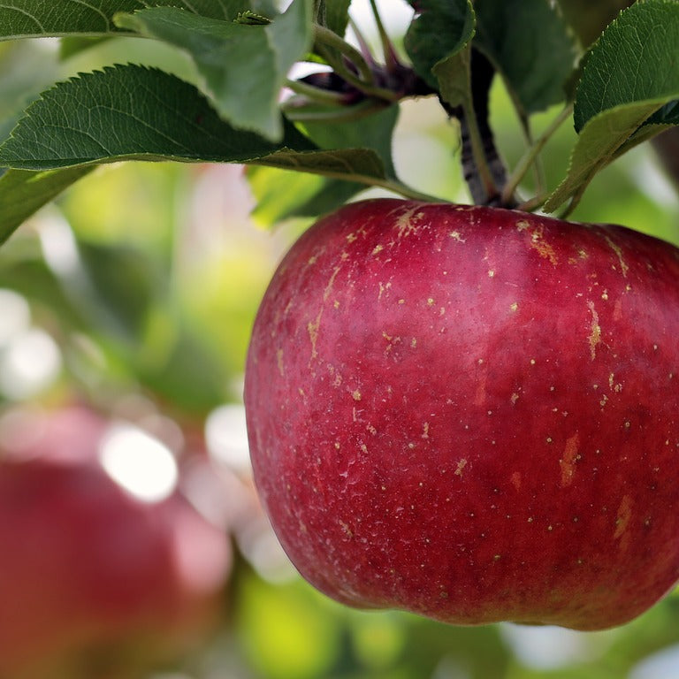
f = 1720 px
Q: What's the z-distance of the large red apple located at <493, 415> from the camera in centimeters?
A: Around 26.9 centimetres.
Q: I'm wondering how far the green leaf located at <154, 130> is from the large red apple located at <493, 415>. Report lengths in centimeters.
A: Around 7.2 centimetres.
